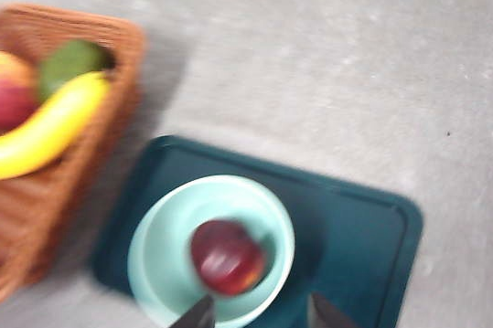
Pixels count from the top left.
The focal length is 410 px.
Q1. Suppose another picture is butted against this photo's right edge. Is the bowl near (166, 256) nearer that shared border than the opposite edge?
A1. no

Q2. On a centred gripper, which side is a bumper pad against the bowl near (166, 256) least needed, right or left?
A2. right

Q3. If the basket near (15, 220) were shoved to the left across the picture, would it head toward the middle or the edge?
A3. the edge

